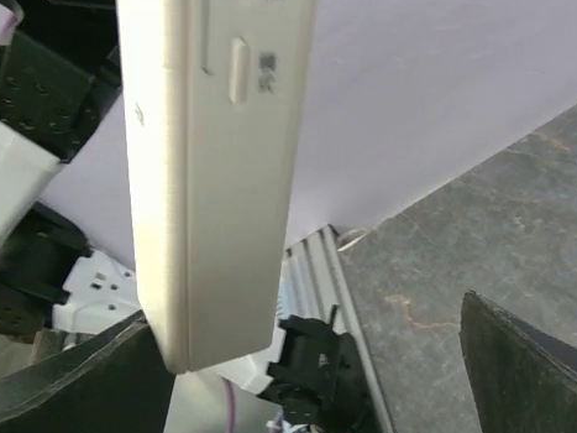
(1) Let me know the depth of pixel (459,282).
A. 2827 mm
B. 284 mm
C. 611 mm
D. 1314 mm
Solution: C. 611 mm
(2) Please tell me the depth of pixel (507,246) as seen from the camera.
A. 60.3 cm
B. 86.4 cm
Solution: A. 60.3 cm
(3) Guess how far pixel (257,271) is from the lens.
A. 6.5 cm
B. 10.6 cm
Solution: B. 10.6 cm
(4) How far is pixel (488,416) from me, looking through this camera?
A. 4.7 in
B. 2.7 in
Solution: A. 4.7 in
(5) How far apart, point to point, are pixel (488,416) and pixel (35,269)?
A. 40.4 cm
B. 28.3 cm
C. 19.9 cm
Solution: A. 40.4 cm
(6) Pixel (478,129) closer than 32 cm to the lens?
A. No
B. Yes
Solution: A. No
